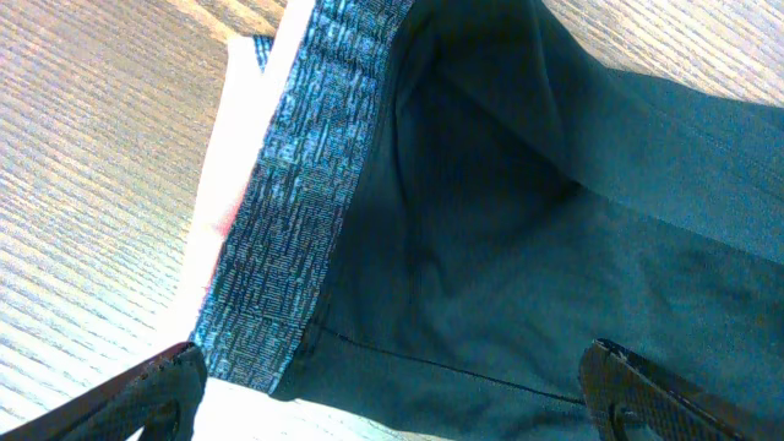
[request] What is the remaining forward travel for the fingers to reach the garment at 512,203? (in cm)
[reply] Around 10.6 cm to go.
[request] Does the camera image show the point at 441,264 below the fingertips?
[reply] No.
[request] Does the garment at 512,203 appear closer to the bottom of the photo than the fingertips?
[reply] No.
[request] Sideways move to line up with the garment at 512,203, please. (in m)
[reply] Roughly 0.057 m to the right.
